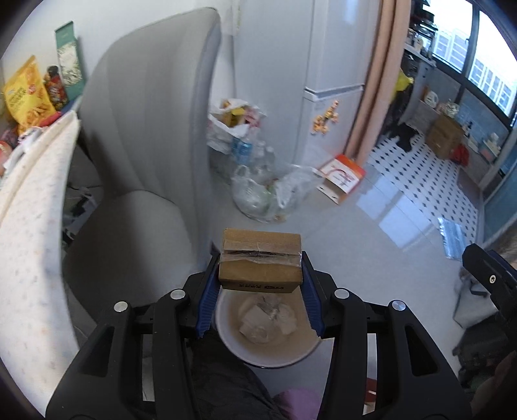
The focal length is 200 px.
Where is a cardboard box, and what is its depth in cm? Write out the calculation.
Position in the image: (257, 261)
Edges: (220, 258), (300, 264)
Size in the image = √((300 - 220)² + (264 - 258)²) = 80 px
Actual size ≈ 4.4 cm
Depth = focal length × actual size / size in the image = 200 × 4.4 / 80 = 11.0 cm
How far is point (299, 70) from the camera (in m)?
0.611
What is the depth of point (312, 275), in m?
0.094
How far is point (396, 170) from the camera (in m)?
1.276
